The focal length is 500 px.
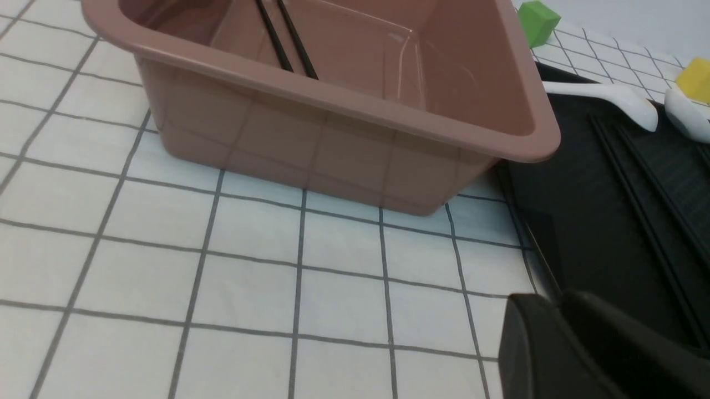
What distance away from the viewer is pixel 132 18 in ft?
0.738

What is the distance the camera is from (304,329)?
0.766ft

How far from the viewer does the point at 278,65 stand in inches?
14.55

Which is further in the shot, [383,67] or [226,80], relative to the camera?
[383,67]

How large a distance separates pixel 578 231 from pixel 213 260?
9.61 inches

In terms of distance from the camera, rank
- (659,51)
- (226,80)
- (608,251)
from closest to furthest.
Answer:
(226,80)
(608,251)
(659,51)

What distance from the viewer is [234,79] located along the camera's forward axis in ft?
0.665

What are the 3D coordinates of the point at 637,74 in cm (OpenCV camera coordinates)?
(33.1, -15.5, 59.5)

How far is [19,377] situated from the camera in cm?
18.4

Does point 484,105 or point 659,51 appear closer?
point 484,105

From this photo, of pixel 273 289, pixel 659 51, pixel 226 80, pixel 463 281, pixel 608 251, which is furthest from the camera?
pixel 659 51

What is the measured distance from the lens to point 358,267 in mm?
267

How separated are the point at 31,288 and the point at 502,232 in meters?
0.257

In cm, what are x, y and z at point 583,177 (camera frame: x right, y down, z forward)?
(17.8, -2.2, 39.7)

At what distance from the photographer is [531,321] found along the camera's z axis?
3.98 inches

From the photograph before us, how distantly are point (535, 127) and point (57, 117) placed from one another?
9.91 inches

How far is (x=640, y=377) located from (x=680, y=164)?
0.461 m

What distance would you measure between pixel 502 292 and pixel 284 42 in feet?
0.817

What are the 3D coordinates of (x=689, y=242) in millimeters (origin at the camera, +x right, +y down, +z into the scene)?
(251, 28, 381)

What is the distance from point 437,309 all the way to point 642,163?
0.283 metres

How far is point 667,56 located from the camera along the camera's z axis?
677 mm

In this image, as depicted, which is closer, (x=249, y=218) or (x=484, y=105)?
(x=249, y=218)

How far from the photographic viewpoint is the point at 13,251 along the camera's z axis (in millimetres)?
215
